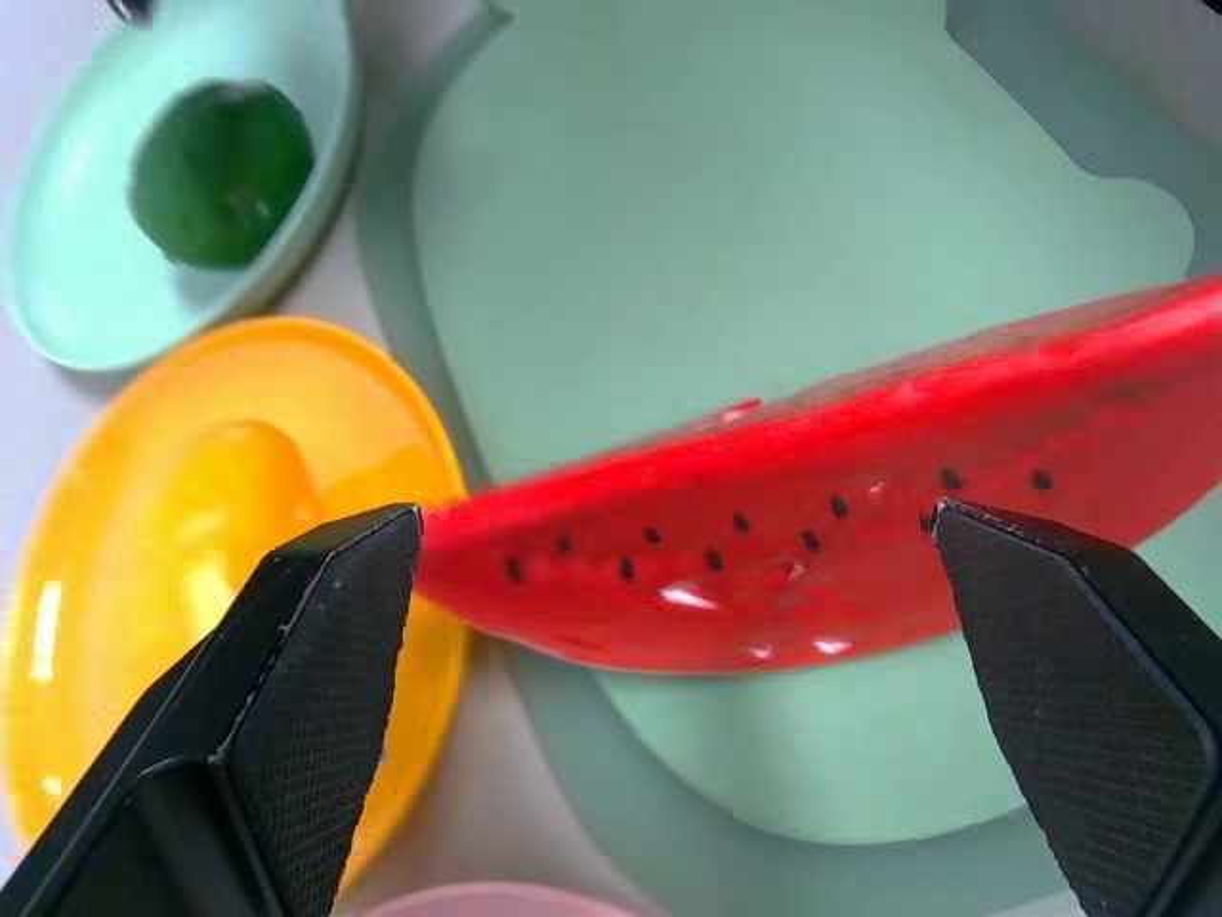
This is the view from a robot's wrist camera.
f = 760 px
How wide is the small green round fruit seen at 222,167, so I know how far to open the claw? 5.4 cm
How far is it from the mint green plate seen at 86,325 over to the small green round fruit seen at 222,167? 10.5 cm
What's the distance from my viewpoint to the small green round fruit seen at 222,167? 25.6 cm
